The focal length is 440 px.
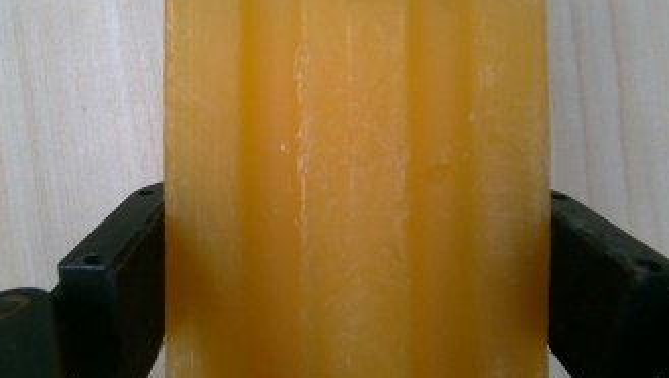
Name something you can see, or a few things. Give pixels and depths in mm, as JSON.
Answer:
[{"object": "yellow ribbed block", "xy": [354, 183], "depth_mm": 77}]

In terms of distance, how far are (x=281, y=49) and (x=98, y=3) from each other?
0.396ft

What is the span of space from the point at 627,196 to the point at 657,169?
0.59 inches

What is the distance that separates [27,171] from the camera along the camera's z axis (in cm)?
15.6

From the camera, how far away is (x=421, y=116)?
78 mm

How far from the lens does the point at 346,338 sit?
0.077m

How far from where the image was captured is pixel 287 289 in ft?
0.252

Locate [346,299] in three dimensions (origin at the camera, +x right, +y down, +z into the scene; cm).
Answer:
(0.2, 1.9, 7.7)

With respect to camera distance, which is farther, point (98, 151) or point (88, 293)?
point (98, 151)

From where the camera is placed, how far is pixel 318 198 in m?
0.076

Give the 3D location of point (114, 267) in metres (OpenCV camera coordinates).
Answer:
(-0.032, 0.012, 0.063)

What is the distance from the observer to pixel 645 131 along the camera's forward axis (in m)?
0.172

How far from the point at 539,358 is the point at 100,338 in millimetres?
73

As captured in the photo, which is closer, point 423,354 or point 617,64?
point 423,354

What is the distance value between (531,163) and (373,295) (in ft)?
0.117

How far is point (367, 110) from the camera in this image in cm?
7.6

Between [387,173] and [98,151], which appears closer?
[387,173]

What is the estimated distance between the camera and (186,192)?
0.249 feet
